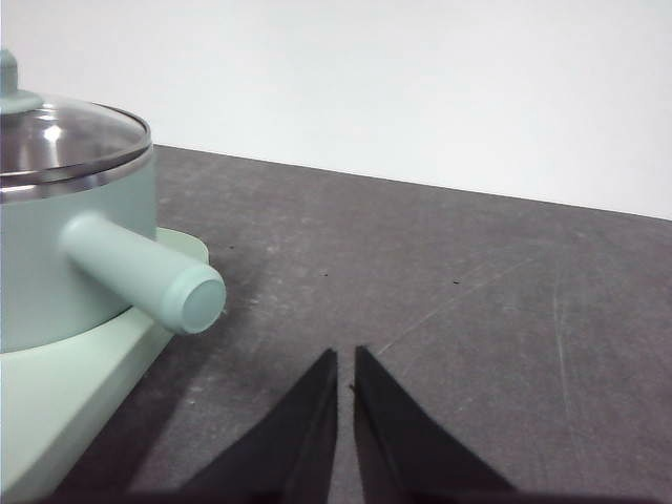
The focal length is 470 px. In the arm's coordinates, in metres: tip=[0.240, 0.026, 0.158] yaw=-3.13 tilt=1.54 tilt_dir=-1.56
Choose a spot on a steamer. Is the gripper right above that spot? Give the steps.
Steamer: at (63, 263)
Going straight down, the gripper lands: below the picture
Gap right in the picture ≈ -0.137 m
Gap up in the picture ≈ 0.108 m
Picture right, in the arm's axes = (cos(yaw), sin(yaw)) = (cos(-3.13), sin(-3.13)) = (-1.000, -0.012)
Picture up, in the arm's axes = (-sin(yaw), cos(yaw)) = (0.012, -1.000)
Move = gap right * picture right + gap up * picture up = -0.137 * (-1.000, -0.012) + 0.108 * (0.012, -1.000) = (0.138, -0.106) m
New position = tip + move = (0.240, 0.026) + (0.138, -0.106) = (0.378, -0.080) m
Distance to move = sqrt(0.138^2 + (-0.106)^2) = 0.174 m
Lined up (within 0.02 m)? 0.174 >= 0.02, so no
